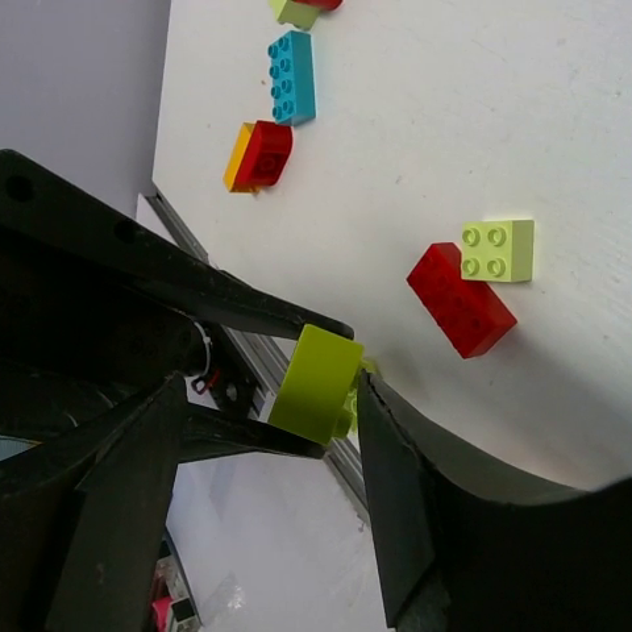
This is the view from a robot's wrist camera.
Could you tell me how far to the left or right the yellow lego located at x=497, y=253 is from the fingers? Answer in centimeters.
Right: 11 cm.
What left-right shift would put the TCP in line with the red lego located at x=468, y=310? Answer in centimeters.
Right: 10 cm.
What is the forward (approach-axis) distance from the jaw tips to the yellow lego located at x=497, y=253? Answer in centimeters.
12 cm.
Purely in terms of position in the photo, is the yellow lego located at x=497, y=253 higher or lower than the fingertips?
Higher.
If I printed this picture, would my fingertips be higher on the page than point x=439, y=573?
Yes.
